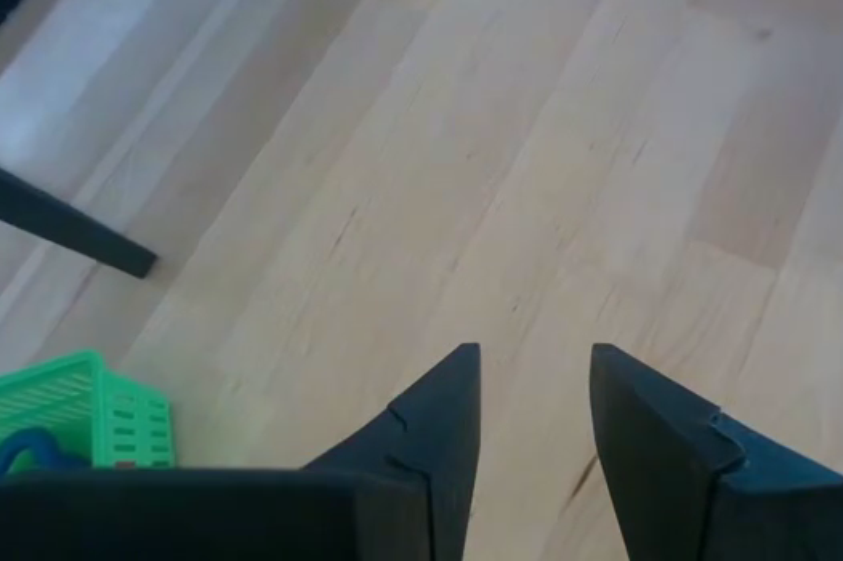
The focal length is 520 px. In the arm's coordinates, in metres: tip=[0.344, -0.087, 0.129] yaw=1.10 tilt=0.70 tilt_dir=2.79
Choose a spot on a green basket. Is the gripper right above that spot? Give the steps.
Green basket: at (101, 411)
Spot straight below the gripper: (537, 419)
Error right in the image ≈ -0.176 m
Error up in the image ≈ 0.000 m
Image right, in the arm's axes = (cos(yaw), sin(yaw)) = (cos(1.10), sin(1.10)) = (0.454, 0.891)
Image up, in the arm's axes = (-sin(yaw), cos(yaw)) = (-0.891, 0.454)
Move = error right × image right + error up × image up = -0.176 × (0.454, 0.891) + 0.000 × (-0.891, 0.454) = (-0.080, -0.157) m
New position = tip + move = (0.344, -0.087) + (-0.080, -0.157) = (0.264, -0.244) m
Distance to move = √((-0.080)² + (-0.157)²) = 0.176 m
Lined up (within 0.02 m)? 0.176 ≥ 0.02, so no
